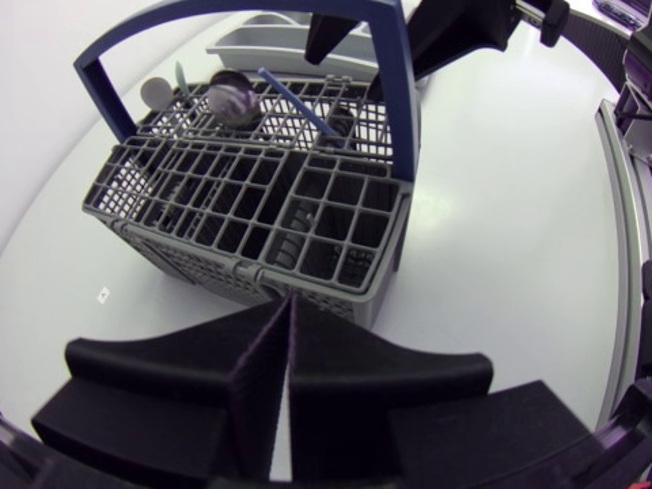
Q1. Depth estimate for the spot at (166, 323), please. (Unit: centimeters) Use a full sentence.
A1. Measured from the camera, the spot at (166, 323) is 25.6 centimeters away.

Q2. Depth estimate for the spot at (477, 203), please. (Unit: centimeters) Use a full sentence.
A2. Measured from the camera, the spot at (477, 203) is 27.2 centimeters away.

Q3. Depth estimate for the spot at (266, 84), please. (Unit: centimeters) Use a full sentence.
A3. Measured from the camera, the spot at (266, 84) is 20.8 centimeters away.

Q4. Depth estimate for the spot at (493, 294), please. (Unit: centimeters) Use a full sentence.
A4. Measured from the camera, the spot at (493, 294) is 23.0 centimeters away.

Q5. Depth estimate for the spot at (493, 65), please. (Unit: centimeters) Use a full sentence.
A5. Measured from the camera, the spot at (493, 65) is 38.1 centimeters away.

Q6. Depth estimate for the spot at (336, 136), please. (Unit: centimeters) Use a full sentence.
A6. Measured from the camera, the spot at (336, 136) is 16.4 centimeters away.

